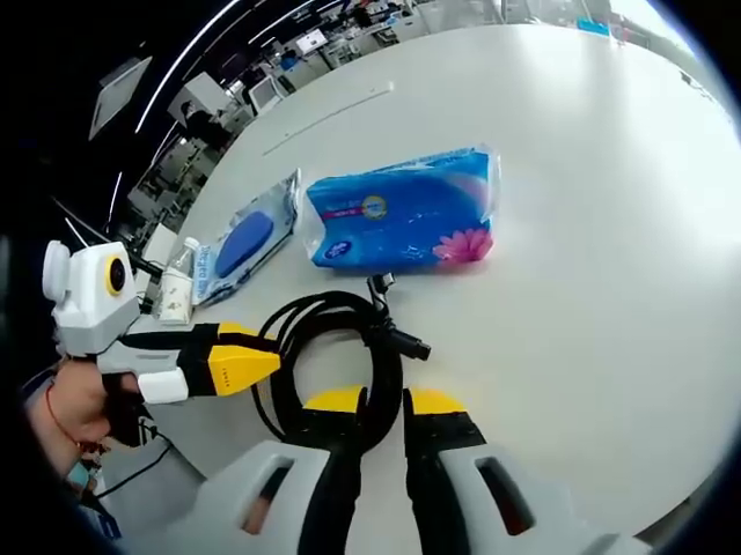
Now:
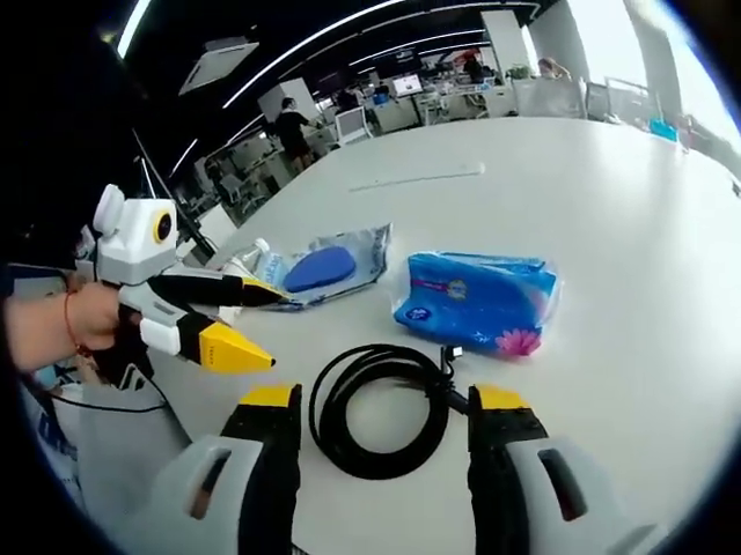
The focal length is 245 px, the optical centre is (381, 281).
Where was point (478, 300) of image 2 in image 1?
[401, 210]
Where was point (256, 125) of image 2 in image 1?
[174, 134]
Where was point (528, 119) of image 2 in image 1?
[439, 34]
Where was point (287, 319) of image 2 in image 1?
[225, 307]
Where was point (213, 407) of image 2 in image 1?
[196, 425]
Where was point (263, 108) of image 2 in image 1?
[175, 115]
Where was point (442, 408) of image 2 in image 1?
[388, 358]
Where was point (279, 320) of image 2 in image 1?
[219, 312]
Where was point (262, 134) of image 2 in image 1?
[182, 140]
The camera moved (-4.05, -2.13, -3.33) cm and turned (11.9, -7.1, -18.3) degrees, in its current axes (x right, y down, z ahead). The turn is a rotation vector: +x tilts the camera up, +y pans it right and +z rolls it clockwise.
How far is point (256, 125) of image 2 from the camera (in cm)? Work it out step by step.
In image 1: (174, 134)
Lens distortion: too large to triangulate
Estimated depth ~ 422.3 cm
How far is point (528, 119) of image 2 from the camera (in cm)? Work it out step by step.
In image 1: (439, 34)
Lens distortion: too large to triangulate
Estimated depth ~ 62.5 cm
